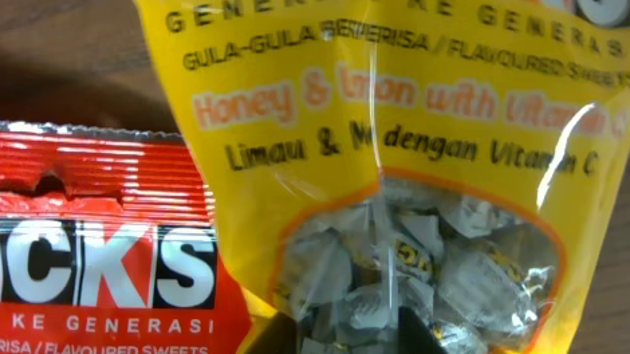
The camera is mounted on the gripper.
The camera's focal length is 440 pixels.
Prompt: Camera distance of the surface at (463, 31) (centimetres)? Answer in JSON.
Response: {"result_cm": 7.4}

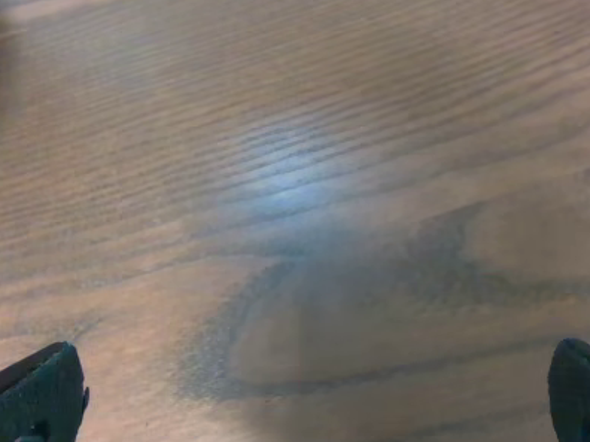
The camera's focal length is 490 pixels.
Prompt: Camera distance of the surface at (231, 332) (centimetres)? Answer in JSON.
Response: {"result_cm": 18.5}

